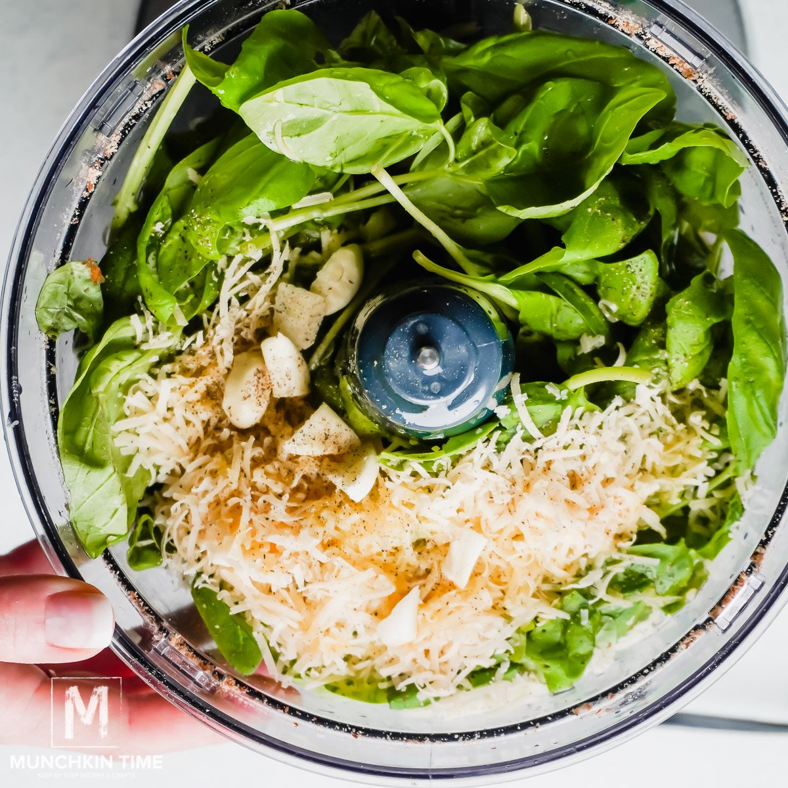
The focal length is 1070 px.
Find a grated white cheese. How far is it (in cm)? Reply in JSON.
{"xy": [399, 517], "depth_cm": 24.1}
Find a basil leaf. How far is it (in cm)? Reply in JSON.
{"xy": [98, 442], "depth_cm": 23.7}
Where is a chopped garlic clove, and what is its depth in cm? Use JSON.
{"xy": [247, 390], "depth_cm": 23.7}
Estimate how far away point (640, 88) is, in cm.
22.2
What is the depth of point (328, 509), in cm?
23.9
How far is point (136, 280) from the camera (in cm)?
24.3
